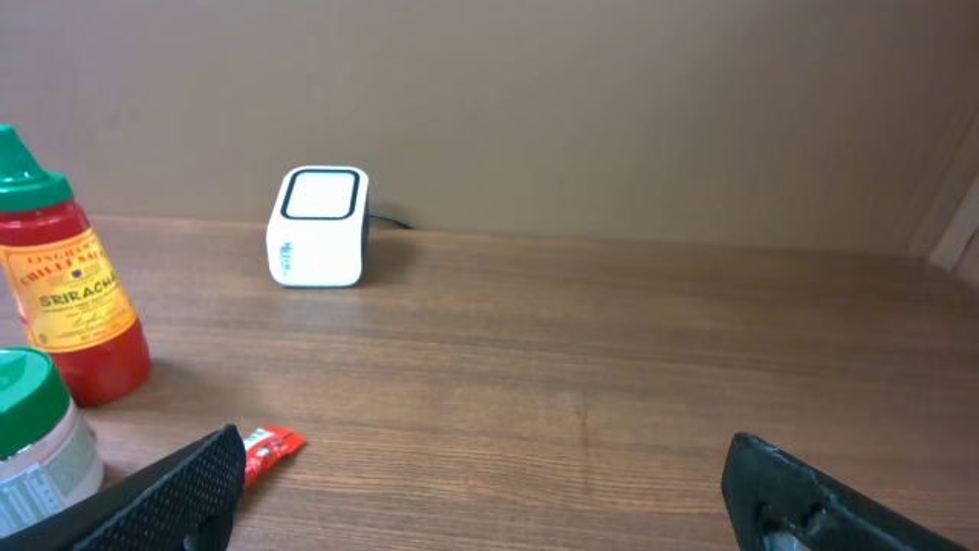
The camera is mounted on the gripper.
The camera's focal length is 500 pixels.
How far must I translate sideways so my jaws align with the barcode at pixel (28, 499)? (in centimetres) 22.0cm to the left to line up with the barcode at pixel (28, 499).
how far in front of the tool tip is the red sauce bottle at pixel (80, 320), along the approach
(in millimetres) Estimated 196mm.
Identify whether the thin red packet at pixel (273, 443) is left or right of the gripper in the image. That's left.
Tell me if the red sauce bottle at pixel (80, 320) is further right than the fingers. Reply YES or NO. NO
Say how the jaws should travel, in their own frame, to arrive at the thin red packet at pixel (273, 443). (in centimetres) Measured from the fingertips in the gripper frame, the thin red packet at pixel (273, 443) lies 13.2cm to the left, 15.0cm down and 16.1cm forward.
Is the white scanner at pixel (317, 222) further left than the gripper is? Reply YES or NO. YES
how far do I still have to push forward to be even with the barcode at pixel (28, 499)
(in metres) About 0.097m.
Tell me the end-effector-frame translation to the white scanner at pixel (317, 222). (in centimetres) The hand-frame displacement from the fingertips to the white scanner at pixel (317, 222) is 16.3cm to the left, 8.2cm down and 38.1cm forward.
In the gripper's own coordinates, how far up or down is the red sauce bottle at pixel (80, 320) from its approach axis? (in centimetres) The up/down offset of the red sauce bottle at pixel (80, 320) from the tool axis, in the tool frame, is 8.4cm down.
